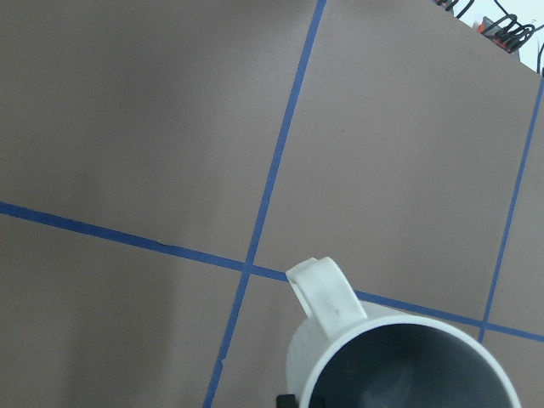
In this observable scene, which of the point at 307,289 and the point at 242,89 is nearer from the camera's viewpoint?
the point at 307,289

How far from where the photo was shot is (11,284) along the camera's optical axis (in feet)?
1.14

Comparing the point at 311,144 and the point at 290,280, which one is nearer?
the point at 290,280

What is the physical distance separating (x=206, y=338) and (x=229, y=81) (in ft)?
0.90

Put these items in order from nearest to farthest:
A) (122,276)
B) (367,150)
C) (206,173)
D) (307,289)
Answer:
(307,289), (122,276), (206,173), (367,150)

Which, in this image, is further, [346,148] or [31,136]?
[346,148]

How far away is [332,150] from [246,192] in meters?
0.12

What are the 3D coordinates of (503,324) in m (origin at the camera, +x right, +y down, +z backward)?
(0.356, 0.182, -0.607)

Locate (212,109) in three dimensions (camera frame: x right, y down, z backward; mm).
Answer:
(-63, -102, -414)

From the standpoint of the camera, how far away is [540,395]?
0.65 meters

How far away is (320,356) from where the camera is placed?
0.564ft

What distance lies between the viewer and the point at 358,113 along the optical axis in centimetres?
48.6

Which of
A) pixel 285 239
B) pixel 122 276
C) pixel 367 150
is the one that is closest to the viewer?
pixel 122 276

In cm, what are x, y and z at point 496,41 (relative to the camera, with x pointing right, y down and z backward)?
(37.6, -27.7, -66.0)

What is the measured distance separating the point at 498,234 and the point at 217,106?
46.1cm

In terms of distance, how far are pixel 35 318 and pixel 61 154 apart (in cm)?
15.0

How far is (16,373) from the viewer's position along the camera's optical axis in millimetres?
352

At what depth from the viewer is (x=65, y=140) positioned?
36.1 centimetres

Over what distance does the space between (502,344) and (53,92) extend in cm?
68.7

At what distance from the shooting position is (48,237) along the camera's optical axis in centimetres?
35.8

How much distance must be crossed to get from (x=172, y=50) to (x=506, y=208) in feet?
1.72

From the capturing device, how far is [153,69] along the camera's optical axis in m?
0.39

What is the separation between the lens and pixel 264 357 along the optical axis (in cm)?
44.9
